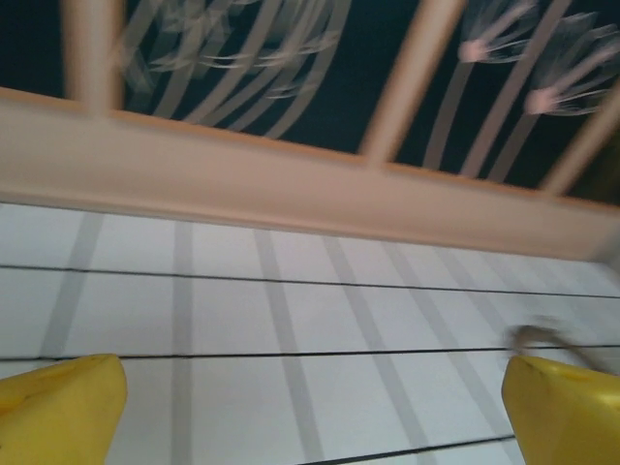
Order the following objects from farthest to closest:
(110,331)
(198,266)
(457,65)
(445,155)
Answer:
(445,155) → (457,65) → (198,266) → (110,331)

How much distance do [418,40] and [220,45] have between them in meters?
0.231

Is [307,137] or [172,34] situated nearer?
[172,34]

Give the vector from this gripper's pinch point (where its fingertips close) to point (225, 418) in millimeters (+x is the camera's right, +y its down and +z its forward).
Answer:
(-67, 110, 206)

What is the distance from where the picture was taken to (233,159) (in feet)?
1.605

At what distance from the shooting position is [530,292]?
0.597m

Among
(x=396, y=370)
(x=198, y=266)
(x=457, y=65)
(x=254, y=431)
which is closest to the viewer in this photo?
(x=254, y=431)

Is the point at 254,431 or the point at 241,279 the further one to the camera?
the point at 241,279

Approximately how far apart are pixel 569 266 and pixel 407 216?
0.358 metres

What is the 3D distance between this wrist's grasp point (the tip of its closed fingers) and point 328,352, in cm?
30.3

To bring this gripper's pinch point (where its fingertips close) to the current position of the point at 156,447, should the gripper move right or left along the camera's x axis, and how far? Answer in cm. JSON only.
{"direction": "left", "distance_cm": 10.9}

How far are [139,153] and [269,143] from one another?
0.515 ft

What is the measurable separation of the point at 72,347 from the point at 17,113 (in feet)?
0.874

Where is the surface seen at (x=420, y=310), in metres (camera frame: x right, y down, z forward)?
(0.141, 0.095, 0.480)

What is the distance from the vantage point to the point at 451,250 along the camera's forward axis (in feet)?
2.054

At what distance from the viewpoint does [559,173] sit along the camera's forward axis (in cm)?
63.6

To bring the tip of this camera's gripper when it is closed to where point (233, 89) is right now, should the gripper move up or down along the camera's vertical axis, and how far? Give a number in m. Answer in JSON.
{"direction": "up", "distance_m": 0.201}

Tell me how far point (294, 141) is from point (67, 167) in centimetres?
27.3

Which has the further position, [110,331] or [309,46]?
[309,46]

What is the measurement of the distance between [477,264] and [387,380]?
1.045 ft

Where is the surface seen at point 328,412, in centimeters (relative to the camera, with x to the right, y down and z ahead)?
(1.8, 15.4, 33.1)

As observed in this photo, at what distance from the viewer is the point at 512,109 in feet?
1.774

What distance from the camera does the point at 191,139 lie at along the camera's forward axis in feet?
1.512

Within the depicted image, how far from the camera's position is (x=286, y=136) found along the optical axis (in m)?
0.487

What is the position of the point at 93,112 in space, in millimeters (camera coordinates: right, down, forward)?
(-237, -134, 419)

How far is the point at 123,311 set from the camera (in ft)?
1.147

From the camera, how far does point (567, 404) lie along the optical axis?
0.239ft
